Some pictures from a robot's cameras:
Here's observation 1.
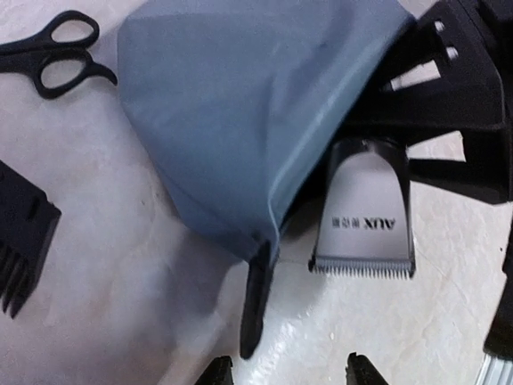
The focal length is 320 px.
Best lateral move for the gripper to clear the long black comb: right.
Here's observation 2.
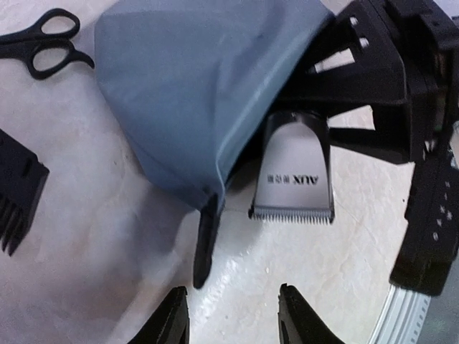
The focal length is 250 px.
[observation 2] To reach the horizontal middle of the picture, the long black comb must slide right.
